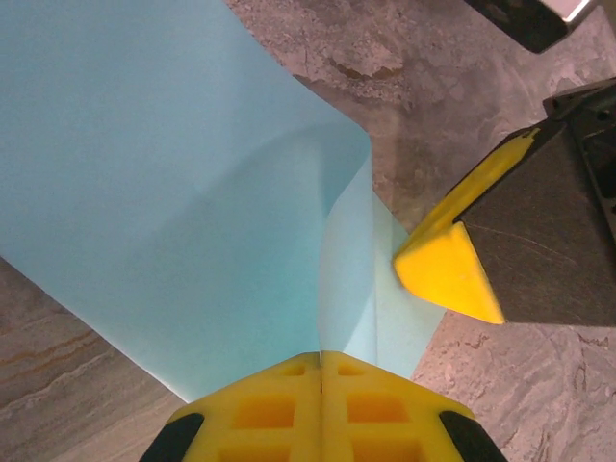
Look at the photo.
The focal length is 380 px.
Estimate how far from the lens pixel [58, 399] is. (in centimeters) 8.8 cm
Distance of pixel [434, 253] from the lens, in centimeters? 12.2 cm
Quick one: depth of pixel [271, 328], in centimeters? 11.8 cm
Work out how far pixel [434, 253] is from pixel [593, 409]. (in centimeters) 17.2 cm
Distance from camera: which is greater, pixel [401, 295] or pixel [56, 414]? Pixel [401, 295]
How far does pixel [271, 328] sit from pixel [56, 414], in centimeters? 5.8 cm
